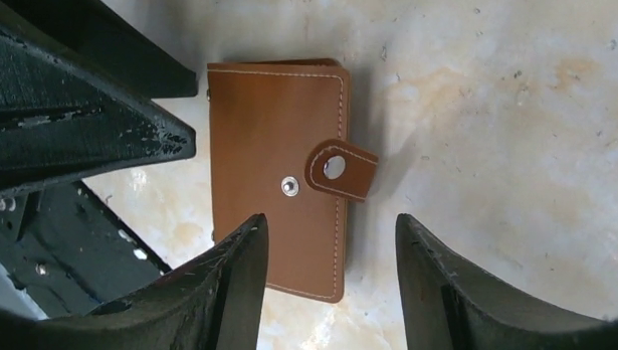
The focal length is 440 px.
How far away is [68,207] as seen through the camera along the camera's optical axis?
1.023ft

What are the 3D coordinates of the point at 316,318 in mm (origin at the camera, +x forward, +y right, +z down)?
(227, 4, 74)

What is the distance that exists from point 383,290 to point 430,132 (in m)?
0.078

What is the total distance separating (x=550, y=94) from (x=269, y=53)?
0.124 m

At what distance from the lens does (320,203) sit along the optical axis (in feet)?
0.616

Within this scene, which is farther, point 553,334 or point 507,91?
point 507,91

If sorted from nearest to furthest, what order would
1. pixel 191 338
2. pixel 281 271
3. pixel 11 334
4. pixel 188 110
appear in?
pixel 11 334, pixel 191 338, pixel 281 271, pixel 188 110

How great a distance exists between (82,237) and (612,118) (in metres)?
0.315

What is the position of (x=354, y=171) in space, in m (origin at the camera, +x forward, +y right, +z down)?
(0.175, 0.018, -0.001)

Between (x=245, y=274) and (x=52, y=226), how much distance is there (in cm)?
27.1

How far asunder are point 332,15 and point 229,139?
0.074 m

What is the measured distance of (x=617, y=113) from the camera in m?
0.142

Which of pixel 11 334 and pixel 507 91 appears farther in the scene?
pixel 507 91

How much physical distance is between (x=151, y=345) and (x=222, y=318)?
0.033 meters

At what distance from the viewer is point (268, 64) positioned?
0.616 ft

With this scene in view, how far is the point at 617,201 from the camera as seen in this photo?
0.482 ft

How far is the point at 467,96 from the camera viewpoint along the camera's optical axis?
0.166 m

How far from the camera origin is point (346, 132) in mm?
173

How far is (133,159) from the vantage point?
168 millimetres

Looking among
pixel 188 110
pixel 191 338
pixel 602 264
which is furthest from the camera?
pixel 188 110

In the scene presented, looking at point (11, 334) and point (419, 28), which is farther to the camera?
point (419, 28)

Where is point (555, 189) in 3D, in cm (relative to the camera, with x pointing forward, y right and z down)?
(15.7, 9.3, 0.6)

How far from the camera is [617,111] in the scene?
5.56 inches
